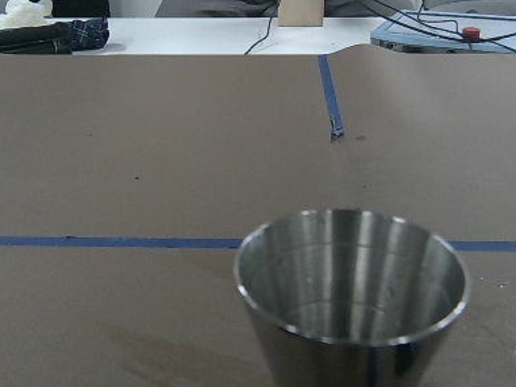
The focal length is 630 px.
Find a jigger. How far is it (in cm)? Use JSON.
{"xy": [354, 294], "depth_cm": 15.4}
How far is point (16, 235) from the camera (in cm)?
37.0
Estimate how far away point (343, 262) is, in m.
0.153
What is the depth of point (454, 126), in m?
0.514
